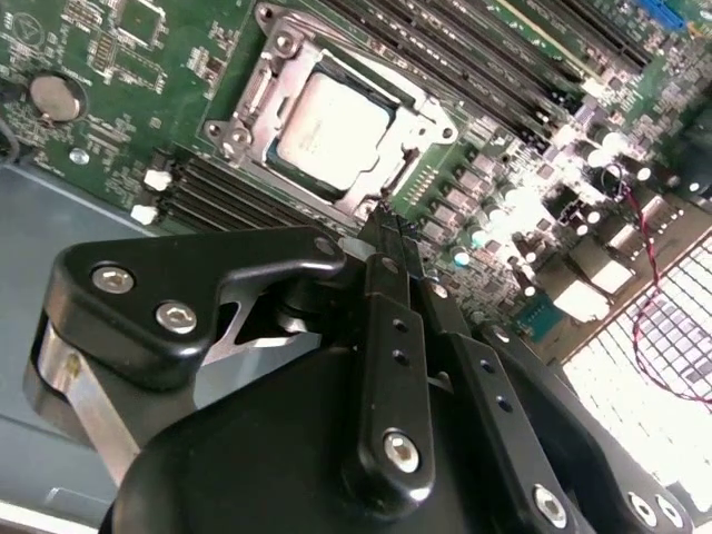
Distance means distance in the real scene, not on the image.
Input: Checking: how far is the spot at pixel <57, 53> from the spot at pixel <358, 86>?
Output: 5.2 inches
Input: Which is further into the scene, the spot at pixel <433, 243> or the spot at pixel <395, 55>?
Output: The spot at pixel <433, 243>
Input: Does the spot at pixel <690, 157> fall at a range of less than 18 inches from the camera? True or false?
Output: True
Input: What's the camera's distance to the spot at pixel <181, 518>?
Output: 1.9 inches
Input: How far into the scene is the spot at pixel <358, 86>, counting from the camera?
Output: 7.6 inches
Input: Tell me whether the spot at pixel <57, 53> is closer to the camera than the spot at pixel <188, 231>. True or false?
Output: True
